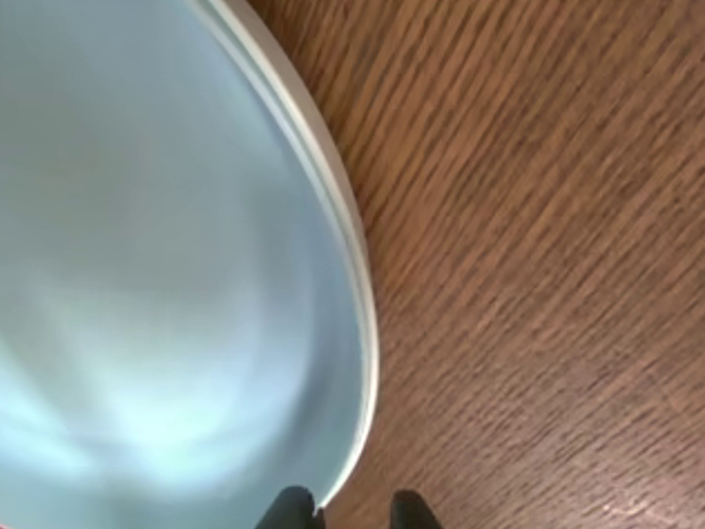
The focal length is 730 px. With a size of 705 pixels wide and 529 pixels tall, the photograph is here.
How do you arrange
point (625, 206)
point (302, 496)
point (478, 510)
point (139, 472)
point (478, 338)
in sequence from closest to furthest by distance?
point (302, 496), point (625, 206), point (478, 338), point (478, 510), point (139, 472)

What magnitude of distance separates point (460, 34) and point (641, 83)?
0.029m

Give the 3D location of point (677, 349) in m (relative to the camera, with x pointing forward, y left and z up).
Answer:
(0.134, -0.060, -0.016)

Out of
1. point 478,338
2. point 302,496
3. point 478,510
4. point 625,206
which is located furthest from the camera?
point 478,510

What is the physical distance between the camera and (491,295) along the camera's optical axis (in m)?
0.141

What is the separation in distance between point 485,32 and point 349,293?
51 millimetres

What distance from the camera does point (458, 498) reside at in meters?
0.178

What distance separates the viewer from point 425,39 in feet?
0.385

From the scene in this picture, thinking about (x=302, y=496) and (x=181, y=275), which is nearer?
(x=302, y=496)

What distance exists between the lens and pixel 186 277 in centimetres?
15.4

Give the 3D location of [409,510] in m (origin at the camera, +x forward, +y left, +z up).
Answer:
(0.085, -0.007, -0.029)

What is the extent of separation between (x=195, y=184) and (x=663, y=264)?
0.086 metres

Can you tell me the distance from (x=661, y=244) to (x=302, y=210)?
0.205 ft

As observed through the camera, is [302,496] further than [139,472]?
No

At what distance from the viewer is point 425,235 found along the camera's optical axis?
13.8cm

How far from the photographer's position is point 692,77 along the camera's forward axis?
0.107 m

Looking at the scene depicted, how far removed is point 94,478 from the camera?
0.676ft

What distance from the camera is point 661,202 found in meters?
0.119

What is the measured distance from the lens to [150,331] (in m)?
0.167

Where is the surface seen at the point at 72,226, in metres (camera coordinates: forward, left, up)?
(0.155, 0.060, 0.008)

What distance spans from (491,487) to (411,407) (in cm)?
2.9

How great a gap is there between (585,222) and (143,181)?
0.084m

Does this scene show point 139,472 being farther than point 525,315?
Yes
